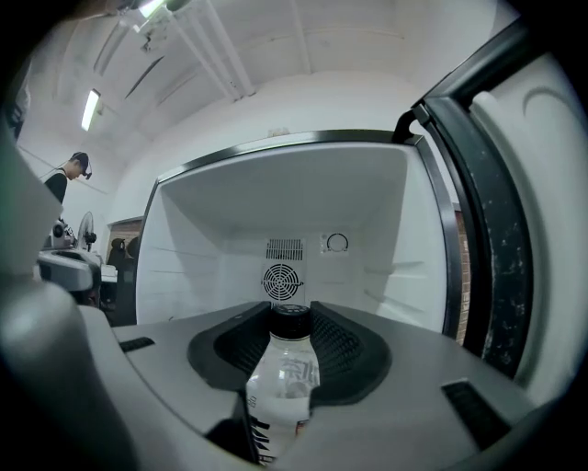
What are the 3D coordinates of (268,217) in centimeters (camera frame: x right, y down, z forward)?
(-5.1, -3.3, 27.8)

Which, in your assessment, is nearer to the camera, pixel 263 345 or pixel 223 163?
pixel 263 345

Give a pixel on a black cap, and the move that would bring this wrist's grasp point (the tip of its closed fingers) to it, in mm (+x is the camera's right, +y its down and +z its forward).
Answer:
(291,323), offset (5, 14, -14)

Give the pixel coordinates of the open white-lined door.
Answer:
[542, 202]

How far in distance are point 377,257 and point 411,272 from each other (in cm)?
8.6

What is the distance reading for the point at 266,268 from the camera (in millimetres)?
326

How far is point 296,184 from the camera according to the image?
6.78 inches

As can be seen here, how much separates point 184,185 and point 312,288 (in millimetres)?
313

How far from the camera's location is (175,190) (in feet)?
0.625

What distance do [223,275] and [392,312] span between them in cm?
37.4

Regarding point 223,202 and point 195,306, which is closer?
point 223,202

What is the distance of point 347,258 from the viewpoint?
291 millimetres

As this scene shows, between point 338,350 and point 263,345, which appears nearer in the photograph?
point 338,350

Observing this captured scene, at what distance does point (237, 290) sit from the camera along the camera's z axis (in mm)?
329

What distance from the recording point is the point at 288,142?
0.434ft

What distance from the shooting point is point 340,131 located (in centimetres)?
12.2

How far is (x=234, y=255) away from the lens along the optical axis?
352 millimetres

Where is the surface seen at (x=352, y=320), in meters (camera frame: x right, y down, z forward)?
(0.034, 0.051, 0.070)

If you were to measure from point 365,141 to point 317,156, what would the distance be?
0.051 metres
